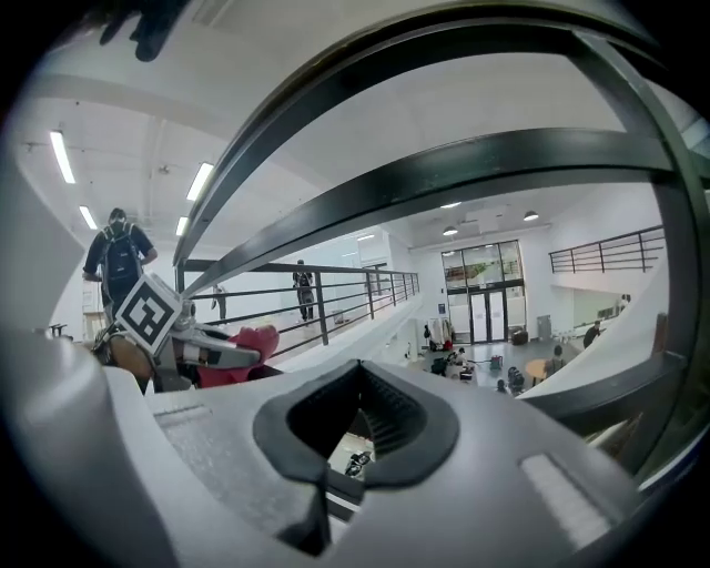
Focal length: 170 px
From the viewpoint of this photo, the cloth at [254, 343] is 0.22m away.
Pixel [505, 320] appears at a camera distance of 5.61m.
Comparing pixel [407, 194] and pixel [467, 210], the more distant object is pixel [467, 210].
Pixel [223, 275] sits 0.27m from the camera.
The distance of pixel [489, 242] from the cloth at [254, 343] is about 7.72m.
